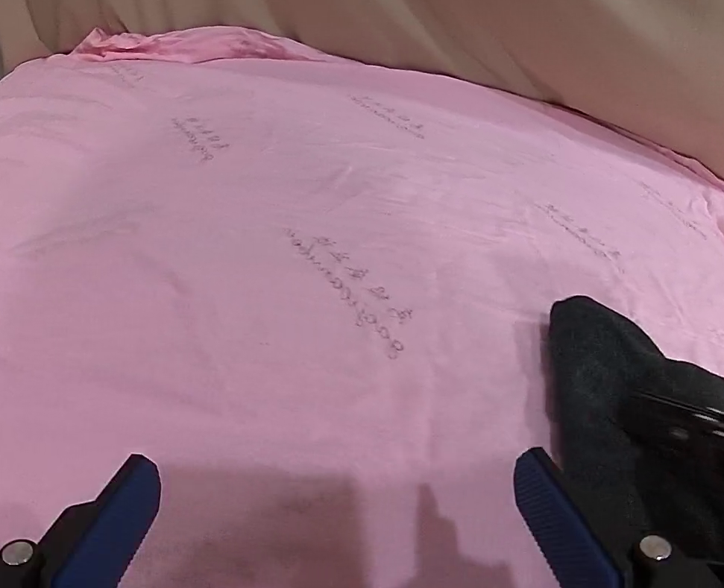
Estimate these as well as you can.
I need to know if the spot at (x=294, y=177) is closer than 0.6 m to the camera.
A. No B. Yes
B
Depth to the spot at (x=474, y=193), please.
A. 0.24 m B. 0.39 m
B
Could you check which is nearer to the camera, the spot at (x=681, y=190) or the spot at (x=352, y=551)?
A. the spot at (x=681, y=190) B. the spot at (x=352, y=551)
B
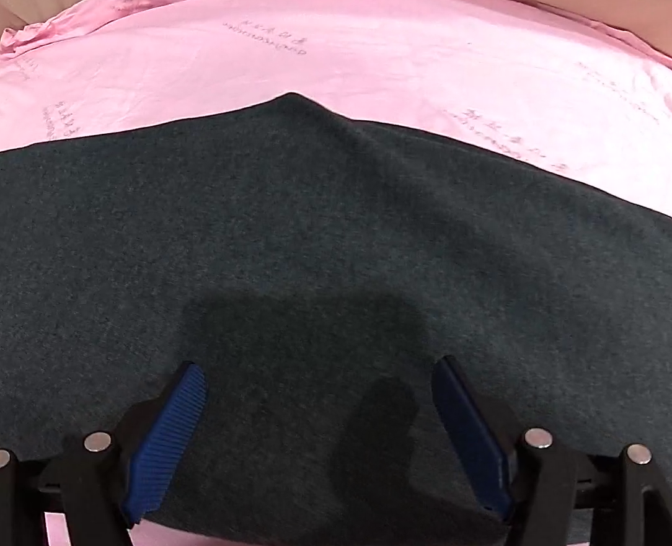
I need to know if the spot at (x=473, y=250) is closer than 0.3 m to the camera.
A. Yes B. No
A
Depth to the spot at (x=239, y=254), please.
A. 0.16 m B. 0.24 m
A
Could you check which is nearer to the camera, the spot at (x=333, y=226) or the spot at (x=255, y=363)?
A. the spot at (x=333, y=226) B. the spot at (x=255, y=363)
B
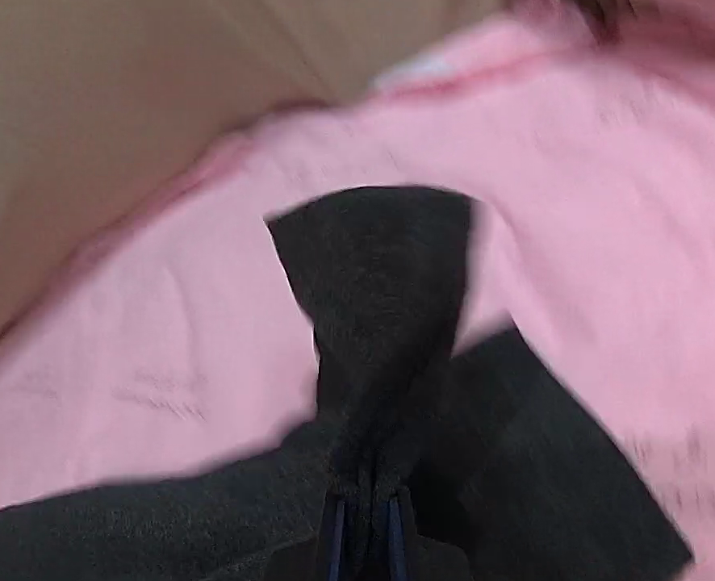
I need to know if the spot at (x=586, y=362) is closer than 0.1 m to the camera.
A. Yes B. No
B
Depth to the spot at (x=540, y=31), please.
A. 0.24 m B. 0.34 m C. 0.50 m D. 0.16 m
B
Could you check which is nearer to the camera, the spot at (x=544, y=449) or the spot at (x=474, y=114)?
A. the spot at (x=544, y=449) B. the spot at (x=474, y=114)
A
